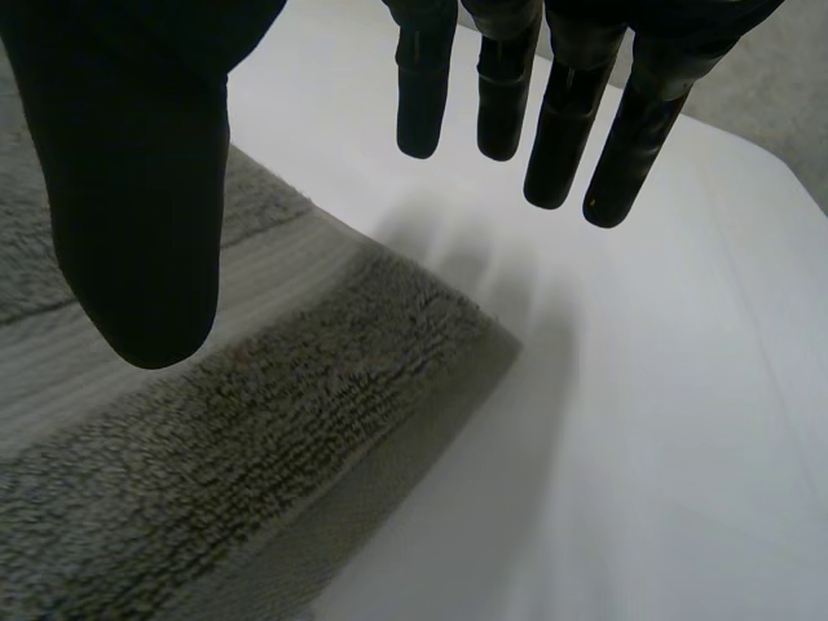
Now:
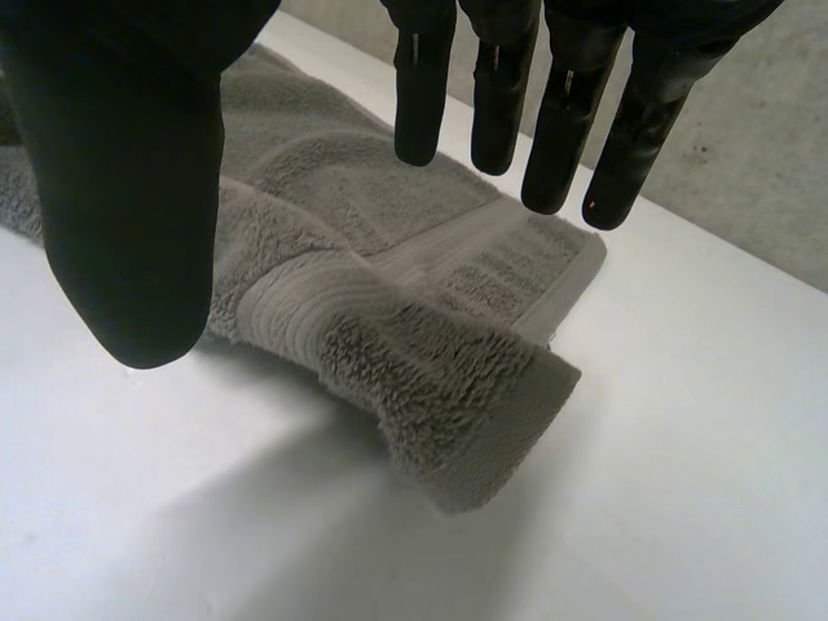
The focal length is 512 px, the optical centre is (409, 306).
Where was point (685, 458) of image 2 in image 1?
[382, 205]
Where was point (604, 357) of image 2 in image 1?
[305, 132]
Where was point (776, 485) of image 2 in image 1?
[478, 213]
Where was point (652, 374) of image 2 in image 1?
[361, 141]
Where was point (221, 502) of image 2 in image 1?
out of view
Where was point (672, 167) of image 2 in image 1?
out of view
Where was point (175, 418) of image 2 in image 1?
out of view
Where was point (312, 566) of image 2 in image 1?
out of view
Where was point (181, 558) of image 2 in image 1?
out of view
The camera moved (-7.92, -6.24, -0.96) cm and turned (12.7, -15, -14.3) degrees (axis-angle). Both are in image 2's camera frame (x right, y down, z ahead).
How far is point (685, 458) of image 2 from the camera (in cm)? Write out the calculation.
In image 1: (382, 205)
Lens distortion: small
Without the rotation = (382, 205) rotated by (-12.7, 15, 14.3) degrees = (528, 332)
Shift in x = 528 - 685 = -157 px
Pixels from centre = 528 - 409 = 119 px
Depth = (focal length × move right - pixels from centre × move ahead) / shift = (512 × (-7.92) - 119 × (-0.96)) / (-157) = (-4055.04 - (-114.24)) / (-157) = -3940.8 / (-157) = 25.1 cm
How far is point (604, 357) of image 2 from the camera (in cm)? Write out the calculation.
In image 1: (305, 132)
Lens distortion: small
Without the rotation = (305, 132) rotated by (-12.7, 15, 14.3) degrees = (471, 249)
Shift in x = 471 - 604 = -133 px
Pixels from centre = 471 - 409 = 62 px
Depth = (focal length × move right - pixels from centre × move ahead) / shift = (512 × (-7.92) - 62 × (-0.96)) / (-133) = (-4055.04 - (-59.52)) / (-133) = -3995.52 / (-133) = 30.0 cm
